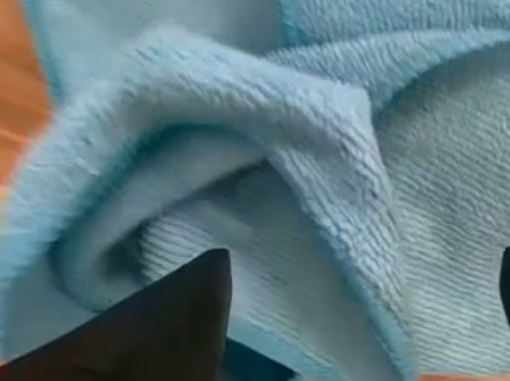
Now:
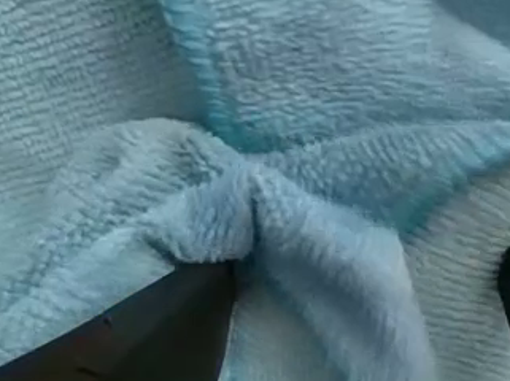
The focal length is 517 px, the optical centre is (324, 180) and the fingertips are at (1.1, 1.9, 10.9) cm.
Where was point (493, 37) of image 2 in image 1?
out of view
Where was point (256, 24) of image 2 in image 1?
out of view
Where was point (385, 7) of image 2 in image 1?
out of view
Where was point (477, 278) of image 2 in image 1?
[463, 153]
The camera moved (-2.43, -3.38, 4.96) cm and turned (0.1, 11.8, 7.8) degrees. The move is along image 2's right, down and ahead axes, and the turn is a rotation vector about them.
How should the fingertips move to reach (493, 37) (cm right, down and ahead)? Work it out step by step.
In image 1: out of view, so can't triangulate
Estimated depth ≈ 11.0 cm
Right of the camera = (x - centre x) · depth / focal length = (493 - 324) · 11.0 / 517 = 3.6 cm
Down from the camera = (y - centre y) · depth / focal length = (37 - 180) · 11.0 / 517 = -3.0 cm
Offset = (right, down, depth) - fingertips = (3.6, -3.0, 11.0) - (1.1, 1.9, 10.9) = (2.5, -4.9, 0.1) cm
Between the fingers? no
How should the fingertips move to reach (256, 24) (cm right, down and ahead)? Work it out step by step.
In image 1: out of view, so can't triangulate
Estimated depth ≈ 9.8 cm
Right of the camera = (x - centre x) · depth / focal length = (256 - 324) · 9.8 / 517 = -1.3 cm
Down from the camera = (y - centre y) · depth / focal length = (24 - 180) · 9.8 / 517 = -3.0 cm
Offset = (right, down, depth) - fingertips = (-1.3, -3.0, 9.8) - (1.1, 1.9, 10.9) = (-2.4, -4.9, -1.1) cm
Between the fingers? no
